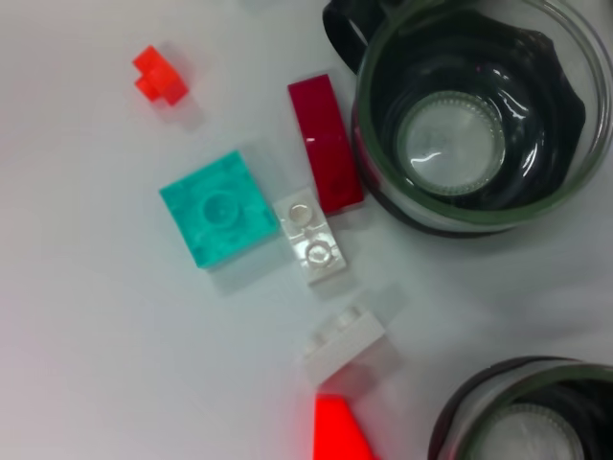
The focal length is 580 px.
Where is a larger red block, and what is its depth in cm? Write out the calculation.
Location: (313, 100)
Edges: (308, 80), (344, 207)
Apparent span = √((344 − 308)² + (207 − 80)²) = 132 px
Actual span ≈ 5.1 cm
Depth = focal length × actual span ÷ apparent span = 580 × 5.1 ÷ 132 = 22.4 cm
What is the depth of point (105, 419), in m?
0.210
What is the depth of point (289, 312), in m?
0.214
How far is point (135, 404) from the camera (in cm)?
21.1
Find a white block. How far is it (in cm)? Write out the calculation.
Location: (305, 225)
Edges: (291, 196), (328, 276)
Apparent span = √((328 − 291)² + (276 − 196)²) = 88 px
Actual span ≈ 3.3 cm
Depth = focal length × actual span ÷ apparent span = 580 × 3.3 ÷ 88 = 21.8 cm
